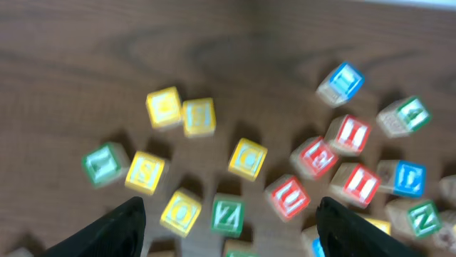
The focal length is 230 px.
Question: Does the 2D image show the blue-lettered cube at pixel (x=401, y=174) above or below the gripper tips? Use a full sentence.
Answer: In the 2D image, the blue-lettered cube at pixel (x=401, y=174) is above the gripper tips.

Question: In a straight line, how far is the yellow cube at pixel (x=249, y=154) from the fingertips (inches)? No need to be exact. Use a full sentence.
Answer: Right now, the yellow cube at pixel (x=249, y=154) is 5 inches from the gripper tips.

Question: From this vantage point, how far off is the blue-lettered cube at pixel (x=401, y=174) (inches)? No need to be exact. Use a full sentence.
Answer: The z-distance from the camera to the blue-lettered cube at pixel (x=401, y=174) is 9 inches.

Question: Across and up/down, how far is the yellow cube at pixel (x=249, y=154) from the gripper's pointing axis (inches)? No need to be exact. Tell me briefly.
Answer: You'd move 1 inch right and 2 inches down.

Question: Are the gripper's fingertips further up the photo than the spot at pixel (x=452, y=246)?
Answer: Yes.

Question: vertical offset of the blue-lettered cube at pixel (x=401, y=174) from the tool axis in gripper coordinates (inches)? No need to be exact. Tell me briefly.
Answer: Move 3 inches down.

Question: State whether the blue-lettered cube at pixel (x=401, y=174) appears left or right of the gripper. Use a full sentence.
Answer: Compared with the jaws, the blue-lettered cube at pixel (x=401, y=174) is off to the right.

